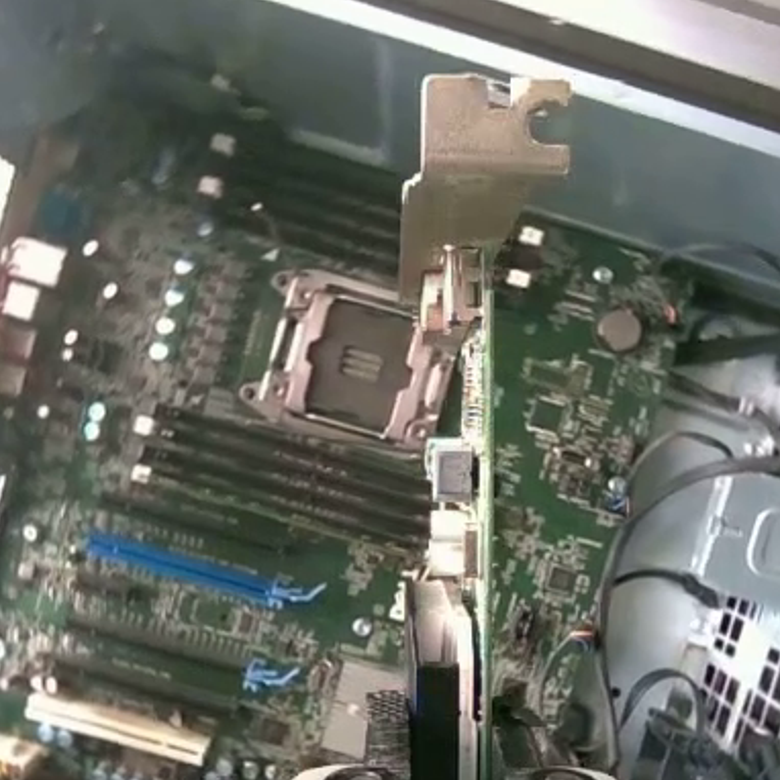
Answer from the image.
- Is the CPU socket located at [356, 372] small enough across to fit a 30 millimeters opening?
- no
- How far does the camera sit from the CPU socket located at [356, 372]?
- 38.2 centimeters
